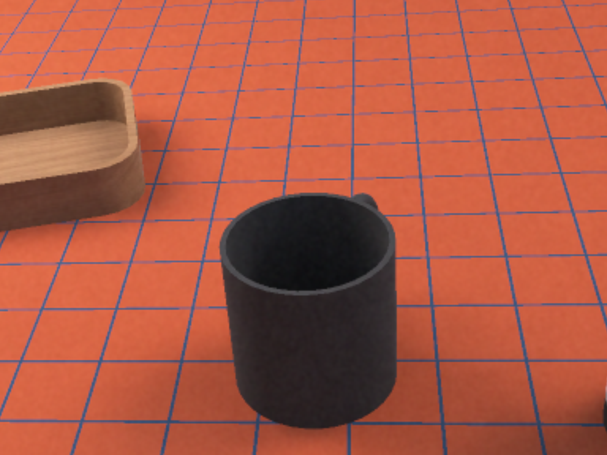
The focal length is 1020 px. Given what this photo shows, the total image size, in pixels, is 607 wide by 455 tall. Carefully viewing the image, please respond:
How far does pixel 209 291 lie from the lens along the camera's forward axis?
0.60 metres

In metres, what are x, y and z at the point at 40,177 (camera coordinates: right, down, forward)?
(-0.170, -0.032, 0.650)

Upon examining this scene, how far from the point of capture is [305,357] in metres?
0.48

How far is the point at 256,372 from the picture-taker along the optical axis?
0.50 m

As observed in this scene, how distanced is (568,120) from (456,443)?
32.5cm

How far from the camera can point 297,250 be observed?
0.55 m

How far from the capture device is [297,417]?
504mm

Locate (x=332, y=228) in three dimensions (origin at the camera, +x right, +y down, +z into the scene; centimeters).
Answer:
(1.5, 0.0, 53.5)

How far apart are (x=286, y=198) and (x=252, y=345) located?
8.1 centimetres

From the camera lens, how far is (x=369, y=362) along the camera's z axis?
49.5 centimetres

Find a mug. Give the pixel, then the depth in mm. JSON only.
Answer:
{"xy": [312, 334], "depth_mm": 472}

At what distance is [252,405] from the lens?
20.41 inches

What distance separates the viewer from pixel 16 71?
2.852 feet

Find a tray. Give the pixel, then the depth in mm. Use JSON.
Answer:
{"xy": [21, 149], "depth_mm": 750}
